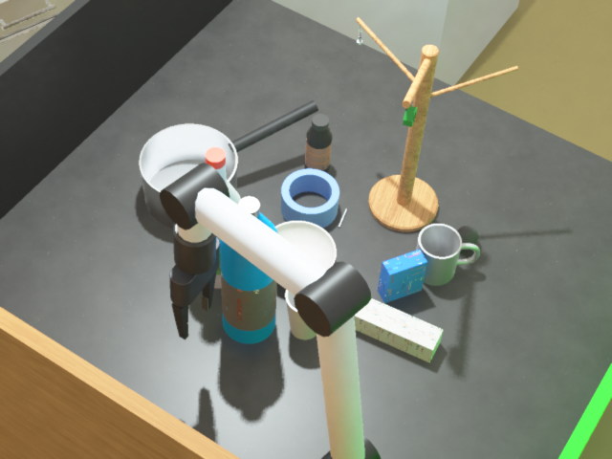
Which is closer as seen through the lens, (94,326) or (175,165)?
(94,326)

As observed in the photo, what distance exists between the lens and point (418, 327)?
70.53 inches

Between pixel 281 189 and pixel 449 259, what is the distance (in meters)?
0.325

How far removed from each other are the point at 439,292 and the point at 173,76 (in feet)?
2.285

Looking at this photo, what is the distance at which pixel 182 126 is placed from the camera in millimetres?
1965

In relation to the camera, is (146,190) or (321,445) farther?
(146,190)

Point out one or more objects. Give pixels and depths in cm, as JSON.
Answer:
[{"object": "box", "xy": [402, 275], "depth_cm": 181.7}, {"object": "bottle", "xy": [318, 144], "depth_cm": 195.9}]

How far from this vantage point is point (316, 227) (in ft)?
6.265

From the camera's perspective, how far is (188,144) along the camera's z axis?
2004 millimetres

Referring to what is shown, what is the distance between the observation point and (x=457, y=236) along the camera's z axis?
6.112ft

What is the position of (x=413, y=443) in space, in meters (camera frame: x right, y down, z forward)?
(0.167, 0.331, 1.712)

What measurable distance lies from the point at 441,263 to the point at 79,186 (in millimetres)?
664

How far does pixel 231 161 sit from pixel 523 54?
5.322ft

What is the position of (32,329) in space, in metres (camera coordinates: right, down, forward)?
(-0.292, 0.107, 1.182)

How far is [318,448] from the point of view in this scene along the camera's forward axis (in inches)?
66.91

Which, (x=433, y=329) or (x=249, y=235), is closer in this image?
(x=249, y=235)

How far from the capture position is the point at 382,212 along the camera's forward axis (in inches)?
77.40

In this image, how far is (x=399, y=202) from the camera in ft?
6.478
